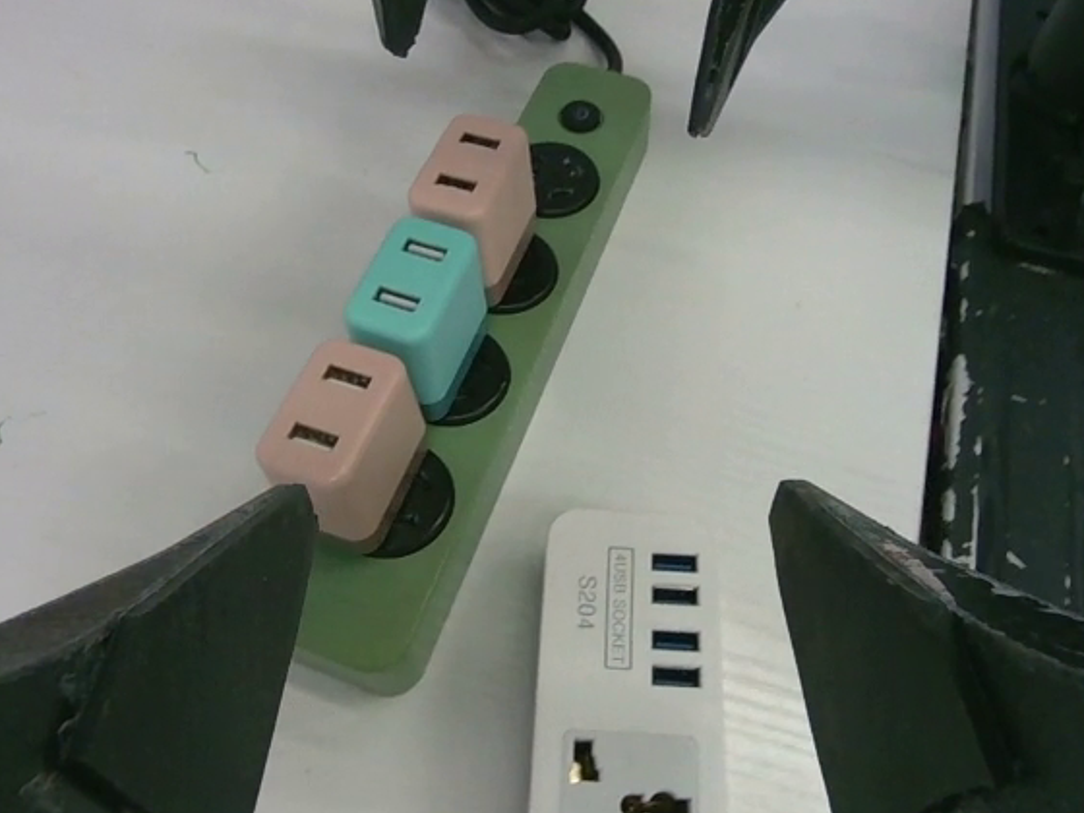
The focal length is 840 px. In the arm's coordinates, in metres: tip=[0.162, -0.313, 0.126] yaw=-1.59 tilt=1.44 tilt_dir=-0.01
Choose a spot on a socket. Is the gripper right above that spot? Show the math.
Socket: at (628, 788)
Going straight down, the gripper lands at: (557, 638)
Gap right in the picture ≈ 0.017 m
Gap up in the picture ≈ -0.037 m
Picture right, in the arm's axes = (cos(yaw), sin(yaw)) = (cos(-1.59), sin(-1.59)) = (-0.019, -1.000)
Picture up, in the arm's axes = (-sin(yaw), cos(yaw)) = (1.000, -0.019)
Move = gap right * picture right + gap up * picture up = 0.017 * (-0.019, -1.000) + (-0.037) * (1.000, -0.019) = (-0.037, -0.016) m
Target = tip + move = (0.162, -0.313) + (-0.037, -0.016) = (0.125, -0.329) m
Length of the move = sqrt((-0.037)^2 + (-0.016)^2) = 0.040 m
Lined up (within 0.02 m)? 0.040 >= 0.02, so no
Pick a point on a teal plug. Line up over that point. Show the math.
Teal plug: at (417, 306)
Going straight down, the gripper lands at: (557, 638)
Gap right in the picture ≈ -0.035 m
Gap up in the picture ≈ 0.074 m
Picture right, in the arm's axes = (cos(yaw), sin(yaw)) = (cos(-1.59), sin(-1.59)) = (-0.019, -1.000)
Picture up, in the arm's axes = (-sin(yaw), cos(yaw)) = (1.000, -0.019)
Move = gap right * picture right + gap up * picture up = -0.035 * (-0.019, -1.000) + 0.074 * (1.000, -0.019) = (0.075, 0.034) m
Target = tip + move = (0.162, -0.313) + (0.075, 0.034) = (0.237, -0.279) m
Length of the move = sqrt(0.075^2 + 0.034^2) = 0.082 m
Lined up already (within 0.02 m)? 0.082 >= 0.02, so no
